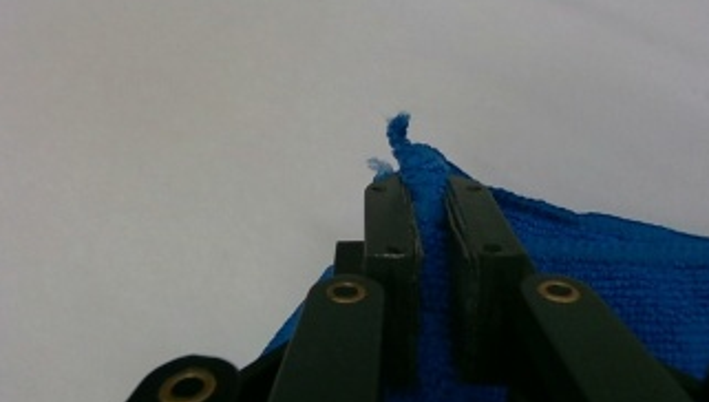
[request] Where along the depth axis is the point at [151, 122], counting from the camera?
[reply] Close to 7.6in.
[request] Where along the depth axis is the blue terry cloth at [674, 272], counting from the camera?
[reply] Close to 4.2in.
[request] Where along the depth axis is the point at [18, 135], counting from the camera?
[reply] Close to 7.8in.
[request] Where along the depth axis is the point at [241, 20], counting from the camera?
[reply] Close to 8.5in.
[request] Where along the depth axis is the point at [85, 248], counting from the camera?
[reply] Close to 6.7in.
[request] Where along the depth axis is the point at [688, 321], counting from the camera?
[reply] Close to 3.8in.
